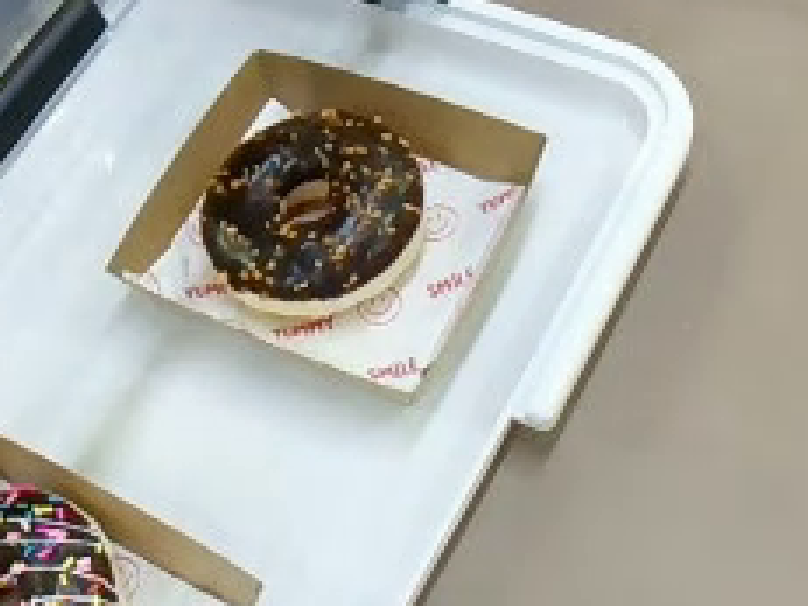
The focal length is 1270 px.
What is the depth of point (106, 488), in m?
0.49
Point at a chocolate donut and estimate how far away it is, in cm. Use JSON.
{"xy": [313, 211], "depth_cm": 51.2}
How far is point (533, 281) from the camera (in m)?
0.49
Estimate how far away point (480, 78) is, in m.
0.55
